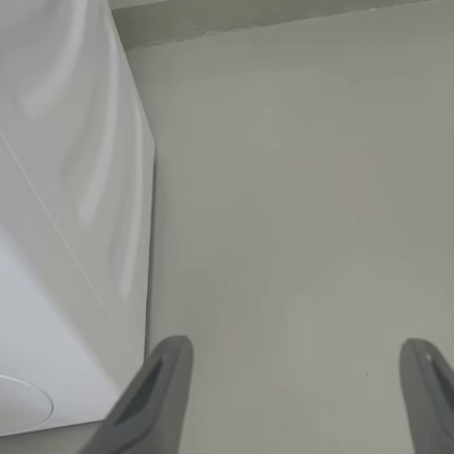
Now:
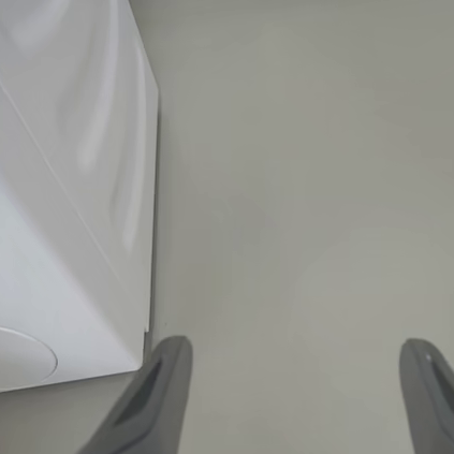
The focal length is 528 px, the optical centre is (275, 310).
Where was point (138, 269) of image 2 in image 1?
[134, 316]
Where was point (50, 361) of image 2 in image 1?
[47, 406]
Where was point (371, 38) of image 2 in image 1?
[358, 93]
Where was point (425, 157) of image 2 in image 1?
[409, 206]
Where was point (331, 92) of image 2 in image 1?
[319, 145]
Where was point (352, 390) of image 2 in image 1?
[342, 433]
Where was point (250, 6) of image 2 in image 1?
[243, 63]
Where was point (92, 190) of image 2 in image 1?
[92, 242]
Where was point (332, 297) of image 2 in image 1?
[321, 342]
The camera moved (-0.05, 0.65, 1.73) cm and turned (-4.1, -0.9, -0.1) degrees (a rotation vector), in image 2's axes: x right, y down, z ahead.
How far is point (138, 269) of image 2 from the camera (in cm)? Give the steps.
Same point in image 1: (134, 316)
Lens distortion: small
Without the rotation = (134, 316) rotated by (4.1, 0.9, 0.1) degrees = (143, 278)
Disparity in y = 278 - 269 = 9 px, too small to triangulate
Depth: about 49.0 cm
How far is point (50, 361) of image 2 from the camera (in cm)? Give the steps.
Same point in image 1: (47, 406)
Lens distortion: small
Without the rotation = (47, 406) rotated by (4.1, 0.9, 0.1) degrees = (59, 367)
Disparity in x = 59 - 50 = 9 px, too small to triangulate
Depth: about 42.5 cm
